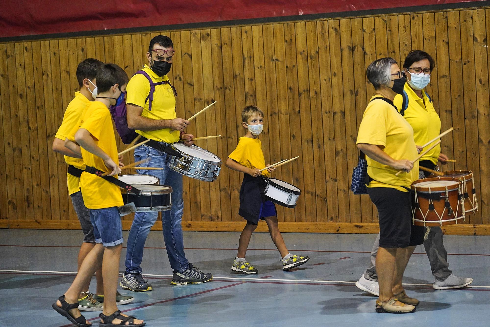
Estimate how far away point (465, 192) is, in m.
7.816
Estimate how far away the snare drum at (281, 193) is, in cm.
1085.9
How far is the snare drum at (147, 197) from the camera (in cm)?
795.7
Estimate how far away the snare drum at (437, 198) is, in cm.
752.3
